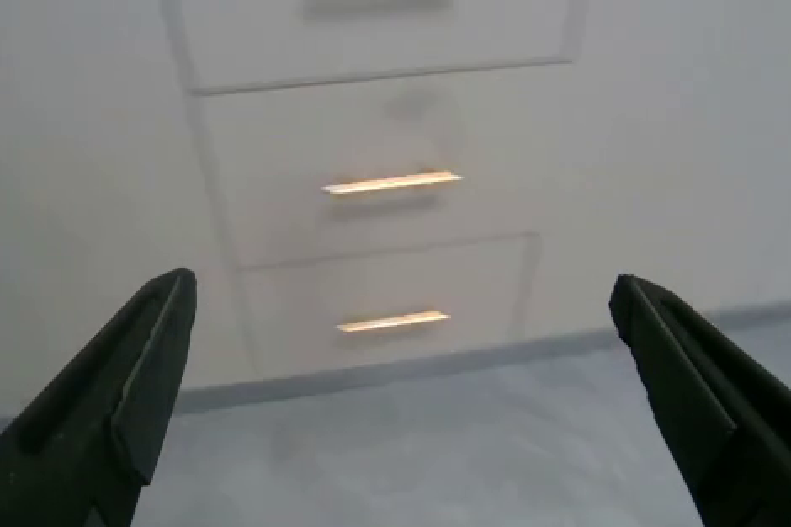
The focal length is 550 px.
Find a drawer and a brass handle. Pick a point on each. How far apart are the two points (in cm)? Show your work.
Drawer: at (458, 280), depth ≈ 75.0 cm
Brass handle: at (428, 317), depth ≈ 76.8 cm
Offset across the image ≈ 6.4 cm
Depth offset = 76.8 - 75.0 = 1.8 cm
Distance = √(offset across the image² + depth offset²) = √(6.4² + 1.8²) = 6.6 cm
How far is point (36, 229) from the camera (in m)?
0.598
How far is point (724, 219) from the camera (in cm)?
77.0
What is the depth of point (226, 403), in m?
0.889
